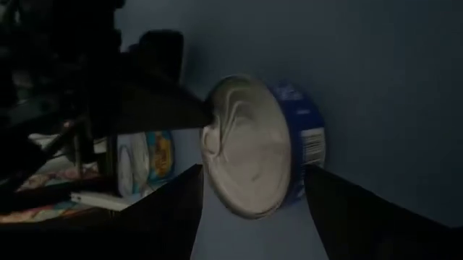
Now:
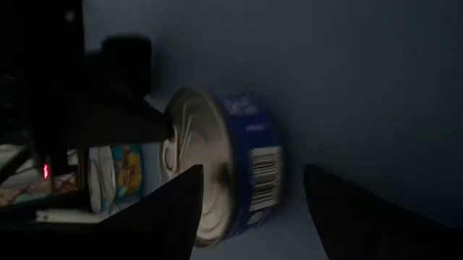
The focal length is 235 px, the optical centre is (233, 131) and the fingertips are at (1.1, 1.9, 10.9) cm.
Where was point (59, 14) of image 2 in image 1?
[107, 16]
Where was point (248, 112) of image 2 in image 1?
[295, 97]
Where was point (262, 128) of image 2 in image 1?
[308, 112]
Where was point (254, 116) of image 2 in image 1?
[300, 101]
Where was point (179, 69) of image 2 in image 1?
[211, 60]
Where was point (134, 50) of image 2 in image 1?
[168, 42]
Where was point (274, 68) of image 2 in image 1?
[307, 58]
